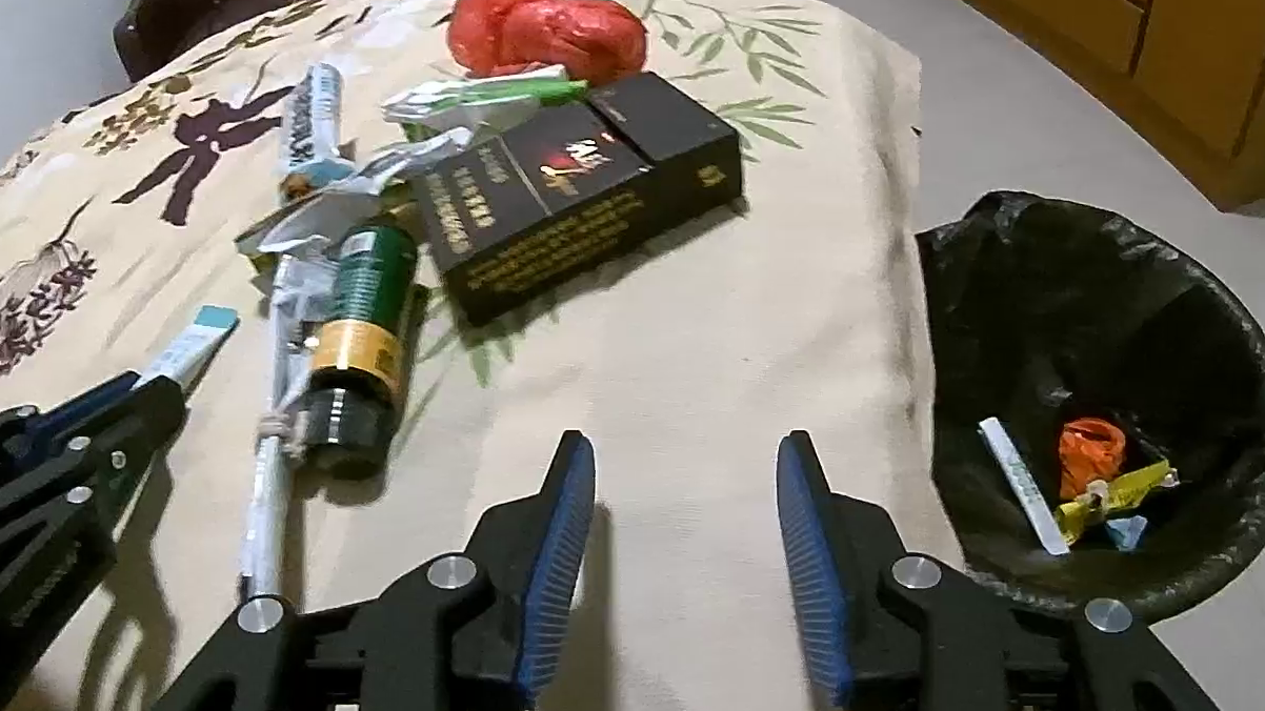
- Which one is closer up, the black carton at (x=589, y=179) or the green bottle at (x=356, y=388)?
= green bottle
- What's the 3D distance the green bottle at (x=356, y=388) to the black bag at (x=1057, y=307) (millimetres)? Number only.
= 358
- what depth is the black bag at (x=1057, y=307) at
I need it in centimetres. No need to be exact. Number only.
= 34
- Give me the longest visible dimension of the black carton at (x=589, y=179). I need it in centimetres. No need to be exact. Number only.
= 9
